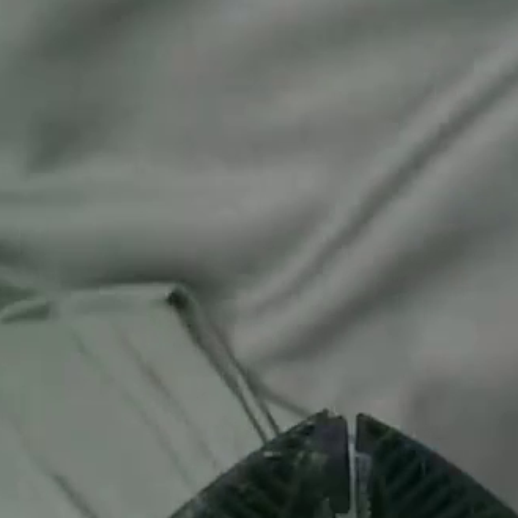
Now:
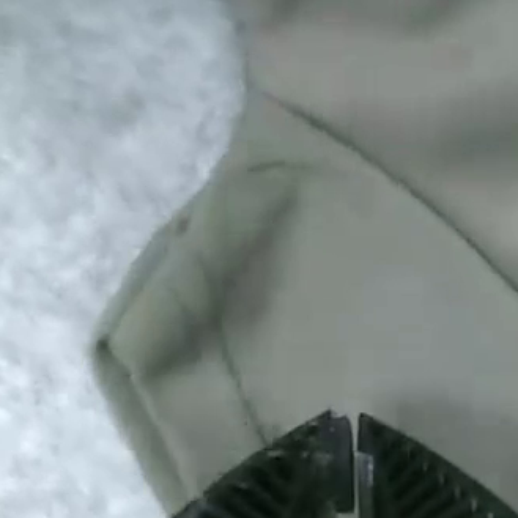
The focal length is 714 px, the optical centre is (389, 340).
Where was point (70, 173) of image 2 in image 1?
out of view
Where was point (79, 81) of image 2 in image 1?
out of view
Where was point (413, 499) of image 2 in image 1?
on the gripper
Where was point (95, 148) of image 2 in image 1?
out of view
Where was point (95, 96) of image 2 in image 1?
out of view
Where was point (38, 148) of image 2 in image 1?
out of view
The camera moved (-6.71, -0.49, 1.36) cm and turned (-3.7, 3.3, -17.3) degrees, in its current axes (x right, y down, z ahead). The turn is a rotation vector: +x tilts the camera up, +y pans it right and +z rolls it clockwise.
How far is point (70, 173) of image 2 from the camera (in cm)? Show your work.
Match in image 1: out of view, so can't triangulate
Depth ≈ 12.6 cm
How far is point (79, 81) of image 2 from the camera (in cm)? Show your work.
Match in image 1: out of view, so can't triangulate
Depth ≈ 12.1 cm
